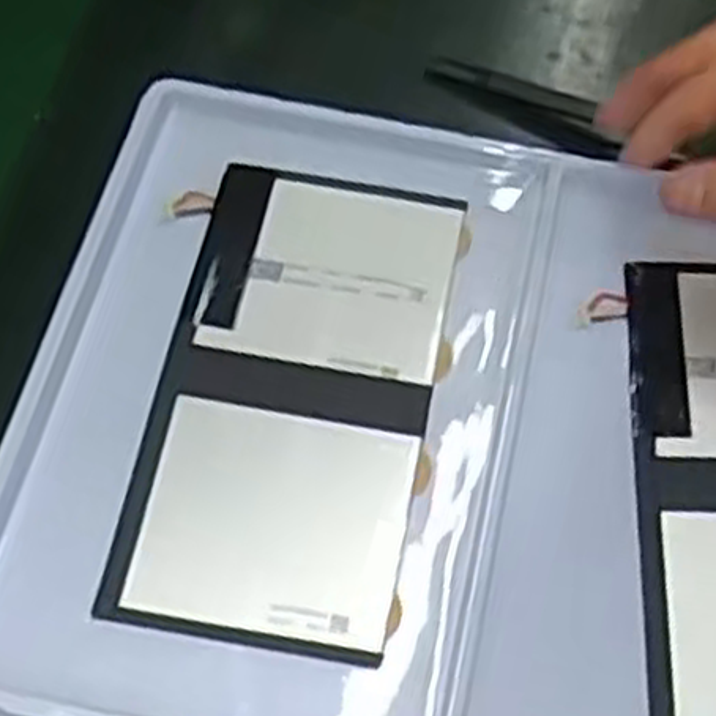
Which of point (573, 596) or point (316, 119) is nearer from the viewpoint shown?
point (573, 596)

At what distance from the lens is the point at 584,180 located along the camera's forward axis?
44.6 centimetres

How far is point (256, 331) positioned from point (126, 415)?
0.170 feet

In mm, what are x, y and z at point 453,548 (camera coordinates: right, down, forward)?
(31, 61, 391)

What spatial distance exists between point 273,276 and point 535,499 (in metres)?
0.123

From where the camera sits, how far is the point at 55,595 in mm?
386

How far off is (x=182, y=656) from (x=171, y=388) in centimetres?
9.0

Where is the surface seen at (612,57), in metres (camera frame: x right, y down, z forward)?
(0.106, -0.125, 0.493)

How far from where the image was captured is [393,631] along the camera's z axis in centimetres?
38.3

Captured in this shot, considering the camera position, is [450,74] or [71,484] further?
[450,74]

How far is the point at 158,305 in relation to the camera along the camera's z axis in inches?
17.04

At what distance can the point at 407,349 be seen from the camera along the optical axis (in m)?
0.422

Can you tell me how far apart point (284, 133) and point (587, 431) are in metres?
0.162

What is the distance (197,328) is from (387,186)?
0.090 m

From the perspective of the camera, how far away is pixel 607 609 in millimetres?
384

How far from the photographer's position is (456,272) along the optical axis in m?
0.441

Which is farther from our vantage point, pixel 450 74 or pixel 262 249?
pixel 450 74

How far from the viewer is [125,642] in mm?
382

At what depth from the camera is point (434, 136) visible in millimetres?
454

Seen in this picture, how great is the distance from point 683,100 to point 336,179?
0.450 ft

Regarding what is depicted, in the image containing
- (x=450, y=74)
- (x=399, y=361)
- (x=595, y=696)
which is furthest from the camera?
(x=450, y=74)

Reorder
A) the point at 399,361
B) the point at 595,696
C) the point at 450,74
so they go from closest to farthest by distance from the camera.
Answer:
the point at 595,696 → the point at 399,361 → the point at 450,74

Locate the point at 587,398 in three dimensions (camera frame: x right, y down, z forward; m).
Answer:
(0.080, 0.014, 0.416)
